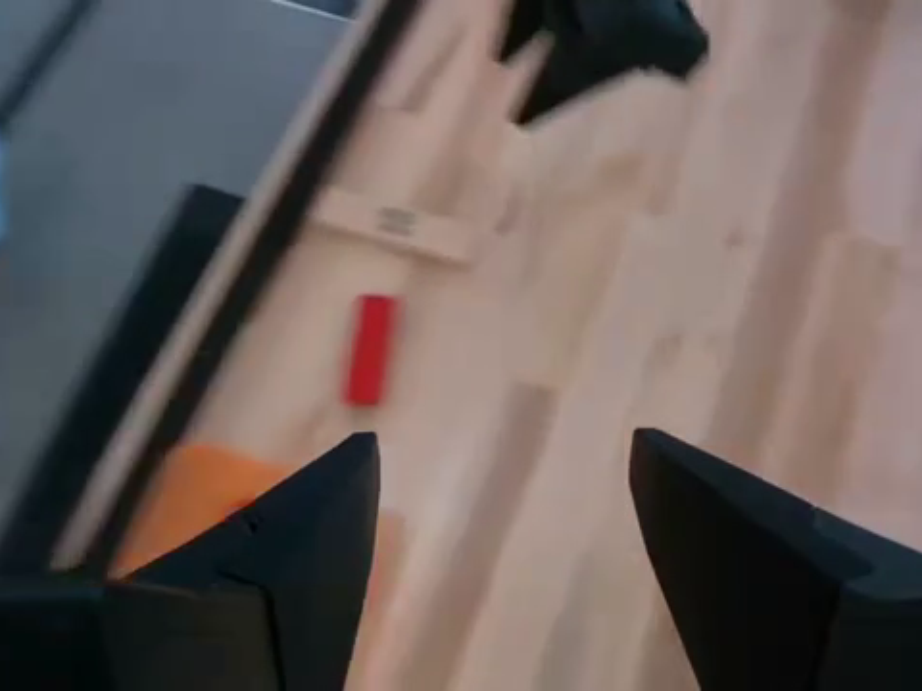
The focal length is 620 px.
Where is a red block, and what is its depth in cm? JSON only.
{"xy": [377, 306], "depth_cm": 42.5}
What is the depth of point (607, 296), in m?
0.428
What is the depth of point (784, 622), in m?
0.065
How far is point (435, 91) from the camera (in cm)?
49.8
